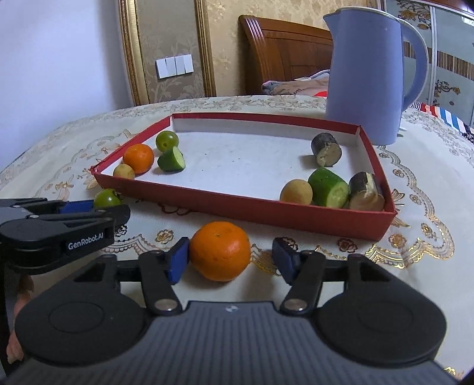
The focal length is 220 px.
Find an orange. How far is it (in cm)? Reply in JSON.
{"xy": [219, 248], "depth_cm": 12.0}
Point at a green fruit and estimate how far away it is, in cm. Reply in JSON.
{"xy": [166, 139], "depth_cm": 30.1}
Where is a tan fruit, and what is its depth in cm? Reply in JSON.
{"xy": [296, 191], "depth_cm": 18.1}
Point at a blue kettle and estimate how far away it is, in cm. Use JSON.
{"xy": [366, 95], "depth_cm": 28.1}
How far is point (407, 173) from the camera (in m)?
0.231
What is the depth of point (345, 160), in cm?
26.3
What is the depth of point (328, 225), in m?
0.164
